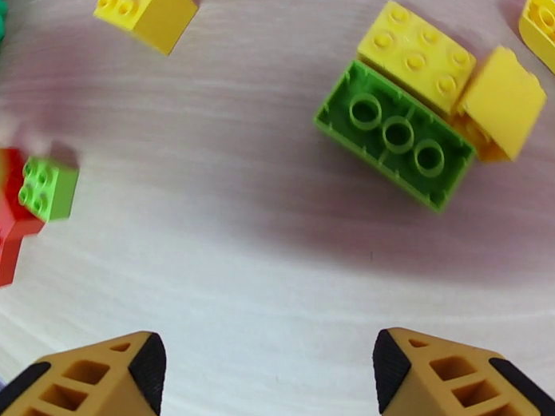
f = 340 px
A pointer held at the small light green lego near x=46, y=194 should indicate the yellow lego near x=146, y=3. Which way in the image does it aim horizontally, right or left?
right
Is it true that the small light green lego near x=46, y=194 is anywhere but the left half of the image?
no
